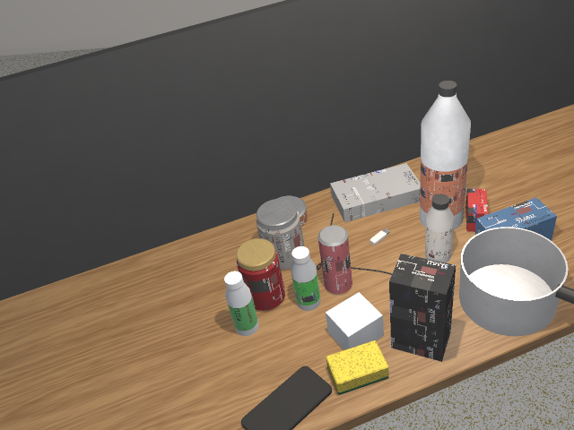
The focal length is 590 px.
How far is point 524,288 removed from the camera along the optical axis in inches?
41.36

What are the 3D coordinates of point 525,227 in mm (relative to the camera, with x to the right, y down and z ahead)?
(437, 24, 1077)

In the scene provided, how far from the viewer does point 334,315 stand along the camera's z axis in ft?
3.271

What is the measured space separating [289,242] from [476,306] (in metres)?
0.357

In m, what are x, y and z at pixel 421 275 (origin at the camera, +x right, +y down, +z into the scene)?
(0.203, 0.092, 0.890)

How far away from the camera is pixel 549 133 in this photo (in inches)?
54.53

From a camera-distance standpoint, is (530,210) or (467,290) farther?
(530,210)

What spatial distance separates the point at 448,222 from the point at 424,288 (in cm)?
23.0

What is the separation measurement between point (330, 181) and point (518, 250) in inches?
24.01

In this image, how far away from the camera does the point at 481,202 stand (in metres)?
1.165

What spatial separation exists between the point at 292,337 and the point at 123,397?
303 mm

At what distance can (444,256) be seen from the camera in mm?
1114

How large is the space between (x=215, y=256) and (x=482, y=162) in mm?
638

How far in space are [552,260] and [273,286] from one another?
489 millimetres

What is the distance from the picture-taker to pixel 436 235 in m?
1.078

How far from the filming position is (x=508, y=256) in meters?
1.085

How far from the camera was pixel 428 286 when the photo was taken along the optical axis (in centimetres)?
87.3

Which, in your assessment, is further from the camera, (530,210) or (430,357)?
(530,210)

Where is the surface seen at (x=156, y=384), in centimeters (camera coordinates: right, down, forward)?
(-22.2, 28.9, 101.2)

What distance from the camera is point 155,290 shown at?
117.7 cm
